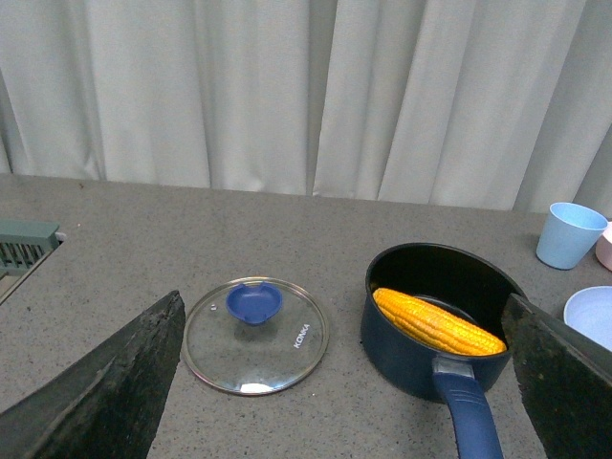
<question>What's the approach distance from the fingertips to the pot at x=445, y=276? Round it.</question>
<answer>30 cm.</answer>
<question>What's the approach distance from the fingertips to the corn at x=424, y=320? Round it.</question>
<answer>21 cm.</answer>
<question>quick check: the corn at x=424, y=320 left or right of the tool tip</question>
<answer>Right.</answer>
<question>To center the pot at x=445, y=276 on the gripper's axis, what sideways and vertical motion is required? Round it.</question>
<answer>Right by 16 cm and down by 21 cm.</answer>
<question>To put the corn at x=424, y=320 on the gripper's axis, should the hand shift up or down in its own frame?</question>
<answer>Down.</answer>
